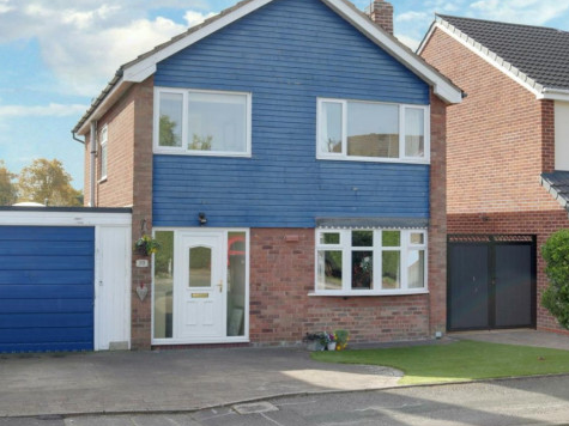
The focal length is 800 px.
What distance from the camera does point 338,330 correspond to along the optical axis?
15.2m

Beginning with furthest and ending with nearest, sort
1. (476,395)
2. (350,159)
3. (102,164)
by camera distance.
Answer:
(102,164), (350,159), (476,395)

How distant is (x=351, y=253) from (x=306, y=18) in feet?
15.5

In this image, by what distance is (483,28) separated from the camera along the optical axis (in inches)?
859

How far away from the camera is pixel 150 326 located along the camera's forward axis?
1438 cm

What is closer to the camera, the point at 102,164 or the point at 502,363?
the point at 502,363

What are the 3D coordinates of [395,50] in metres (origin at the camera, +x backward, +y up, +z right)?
(-16.13, 3.27, 2.24)

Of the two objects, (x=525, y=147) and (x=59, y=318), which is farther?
(x=525, y=147)

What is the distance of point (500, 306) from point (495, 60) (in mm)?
6281

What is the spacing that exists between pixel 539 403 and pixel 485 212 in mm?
10598

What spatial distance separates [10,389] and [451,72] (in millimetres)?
15486

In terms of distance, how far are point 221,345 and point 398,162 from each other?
201 inches

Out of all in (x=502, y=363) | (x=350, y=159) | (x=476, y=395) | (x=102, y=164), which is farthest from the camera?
(x=102, y=164)

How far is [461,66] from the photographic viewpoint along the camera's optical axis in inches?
851

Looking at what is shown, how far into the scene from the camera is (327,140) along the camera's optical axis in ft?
52.0

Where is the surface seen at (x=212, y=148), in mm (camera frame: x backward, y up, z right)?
(-15060, 1207, -1353)

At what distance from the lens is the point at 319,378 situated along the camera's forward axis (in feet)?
38.6

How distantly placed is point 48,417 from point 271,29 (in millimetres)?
9029

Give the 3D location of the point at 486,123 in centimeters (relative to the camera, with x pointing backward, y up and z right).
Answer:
(-2043, 227, 515)

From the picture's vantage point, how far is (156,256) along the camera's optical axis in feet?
47.7

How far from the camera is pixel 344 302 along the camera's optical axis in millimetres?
15784

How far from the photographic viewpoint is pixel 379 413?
9462 mm

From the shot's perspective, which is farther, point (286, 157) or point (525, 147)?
point (525, 147)
